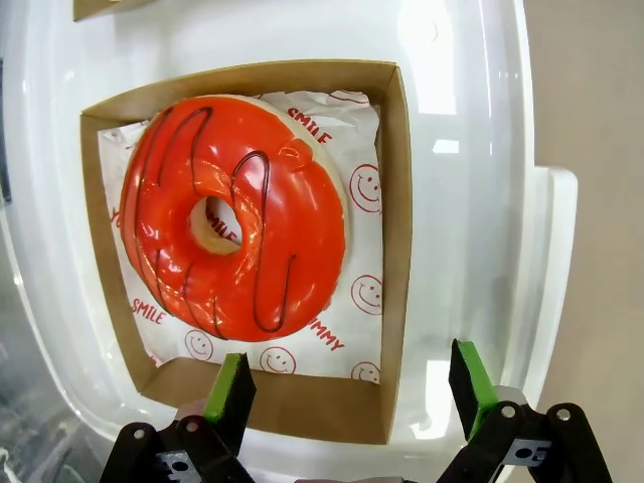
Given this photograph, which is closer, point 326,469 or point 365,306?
point 365,306

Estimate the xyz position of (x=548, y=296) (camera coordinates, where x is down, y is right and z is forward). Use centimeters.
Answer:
(1.7, 8.0, 11.0)

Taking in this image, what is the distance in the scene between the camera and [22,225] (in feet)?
0.605

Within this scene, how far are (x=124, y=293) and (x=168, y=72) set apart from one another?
106 millimetres

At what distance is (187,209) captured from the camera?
0.122m

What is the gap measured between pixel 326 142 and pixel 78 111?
0.480ft

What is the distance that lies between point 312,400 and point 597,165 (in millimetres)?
162

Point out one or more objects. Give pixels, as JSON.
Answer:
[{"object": "glossy red donut", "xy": [233, 229]}]

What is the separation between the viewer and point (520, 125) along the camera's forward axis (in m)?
0.104

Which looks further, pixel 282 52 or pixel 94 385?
pixel 94 385

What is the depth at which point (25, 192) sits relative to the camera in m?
0.182

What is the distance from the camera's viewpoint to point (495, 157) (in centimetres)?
12.0

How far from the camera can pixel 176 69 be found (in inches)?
5.57

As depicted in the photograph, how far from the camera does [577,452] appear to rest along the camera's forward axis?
2.56 inches

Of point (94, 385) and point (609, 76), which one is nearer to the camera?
point (609, 76)

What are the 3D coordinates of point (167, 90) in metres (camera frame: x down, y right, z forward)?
(-0.057, -0.056, 0.115)

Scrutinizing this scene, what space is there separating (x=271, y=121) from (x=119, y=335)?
128 millimetres

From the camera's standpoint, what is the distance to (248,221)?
0.370 ft
